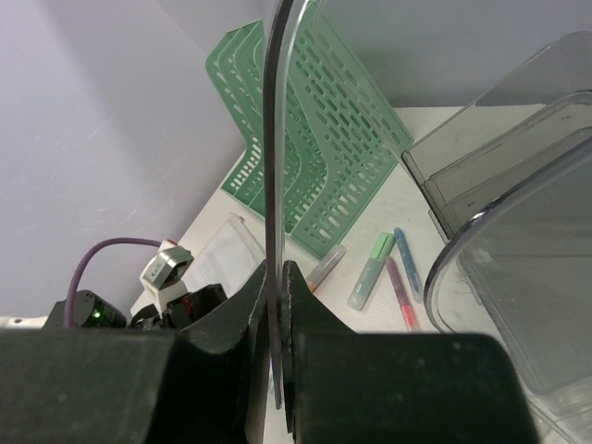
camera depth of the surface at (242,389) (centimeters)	5.5
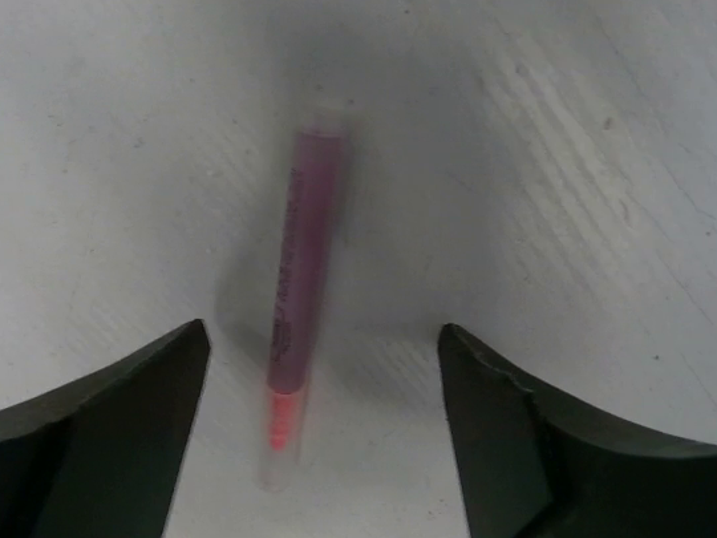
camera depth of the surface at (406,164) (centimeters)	13.4
